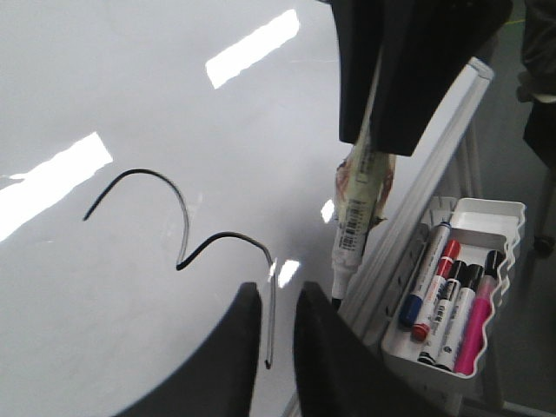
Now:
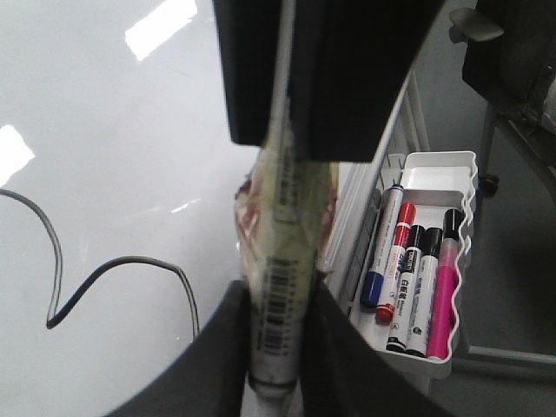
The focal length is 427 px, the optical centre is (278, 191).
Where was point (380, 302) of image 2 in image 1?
[417, 322]
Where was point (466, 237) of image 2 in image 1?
[505, 278]
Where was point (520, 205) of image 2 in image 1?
out of view
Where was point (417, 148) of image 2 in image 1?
[469, 195]
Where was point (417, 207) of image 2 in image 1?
[462, 245]
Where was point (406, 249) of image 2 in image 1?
[446, 280]
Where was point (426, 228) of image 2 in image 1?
[467, 264]
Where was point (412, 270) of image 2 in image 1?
[450, 298]
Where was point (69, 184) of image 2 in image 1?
[196, 175]
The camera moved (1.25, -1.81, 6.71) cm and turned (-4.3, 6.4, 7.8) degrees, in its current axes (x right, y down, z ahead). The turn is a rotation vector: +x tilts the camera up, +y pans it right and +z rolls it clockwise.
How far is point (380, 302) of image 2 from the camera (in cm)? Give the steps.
Same point in image 1: (417, 322)
Lens distortion: small
Without the rotation = (417, 322) rotated by (4.3, -6.4, -7.8) degrees = (377, 268)
Shift in y = 268 - 302 = -34 px
Pixels from centre = 268 - 191 = 77 px
Depth = (focal length * move down - pixels from centre * move ahead) / shift = (427 * (-1.81) - 77 * 6.71) / (-34) = (-772.87 - 516.67) / (-34) = -1289.54 / (-34) = 37.9 cm
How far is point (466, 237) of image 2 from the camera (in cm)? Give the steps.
Same point in image 1: (505, 278)
Lens distortion: small
Without the rotation = (505, 278) rotated by (4.3, -6.4, -7.8) degrees = (452, 215)
Shift in y = 215 - 237 = -22 px
Pixels from centre = 215 - 191 = 24 px
Depth = (focal length * move down - pixels from centre * move ahead) / shift = (427 * (-1.81) - 24 * 6.71) / (-22) = (-772.87 - 161.04) / (-22) = -933.91 / (-22) = 42.5 cm
